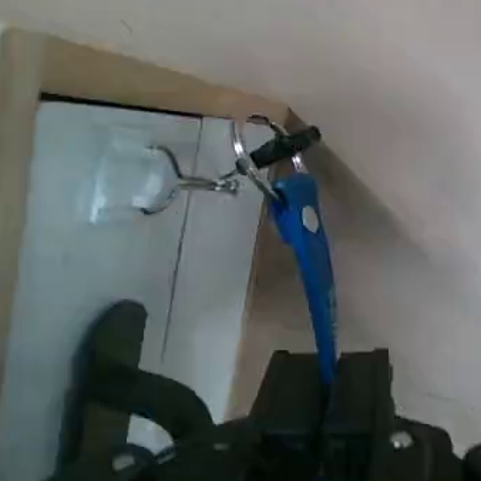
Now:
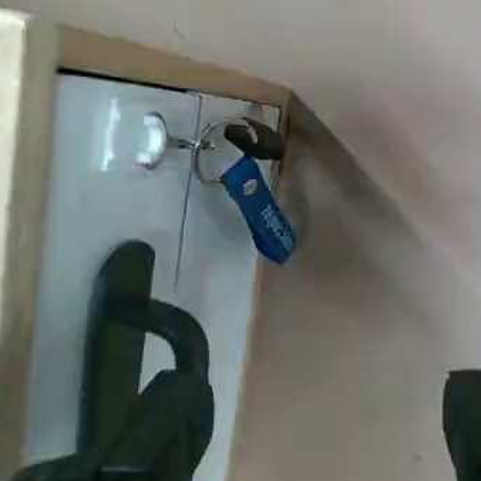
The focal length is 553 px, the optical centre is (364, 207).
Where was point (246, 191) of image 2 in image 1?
moved
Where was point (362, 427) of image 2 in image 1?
hidden
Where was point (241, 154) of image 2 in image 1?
moved
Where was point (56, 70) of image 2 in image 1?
moved
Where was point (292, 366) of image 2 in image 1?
hidden
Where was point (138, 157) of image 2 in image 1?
moved
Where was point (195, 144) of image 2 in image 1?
moved
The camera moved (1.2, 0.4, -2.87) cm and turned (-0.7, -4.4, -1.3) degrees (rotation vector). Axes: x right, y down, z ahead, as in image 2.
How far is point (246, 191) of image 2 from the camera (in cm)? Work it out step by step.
Same point in image 1: it moved, so can't triangulate
Depth ≈ 23.7 cm
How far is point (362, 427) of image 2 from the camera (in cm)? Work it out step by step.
Same point in image 1: hidden, so can't triangulate
Depth ≈ 34.8 cm
